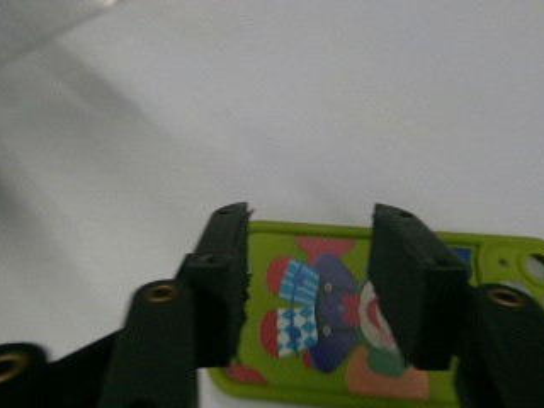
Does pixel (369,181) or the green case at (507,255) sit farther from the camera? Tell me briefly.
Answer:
Pixel (369,181).
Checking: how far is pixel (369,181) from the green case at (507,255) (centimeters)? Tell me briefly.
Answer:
roughly 7.1 centimeters
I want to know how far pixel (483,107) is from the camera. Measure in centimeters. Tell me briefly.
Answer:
Close to 21.6 centimeters.
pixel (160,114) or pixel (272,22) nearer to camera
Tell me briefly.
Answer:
pixel (160,114)
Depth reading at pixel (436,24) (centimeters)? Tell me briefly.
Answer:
25.9 centimeters from the camera.
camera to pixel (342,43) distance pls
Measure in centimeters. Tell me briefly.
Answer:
Approximately 25.5 centimeters.
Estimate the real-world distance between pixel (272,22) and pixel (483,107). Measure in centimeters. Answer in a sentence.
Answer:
The distance is about 15.7 centimeters.
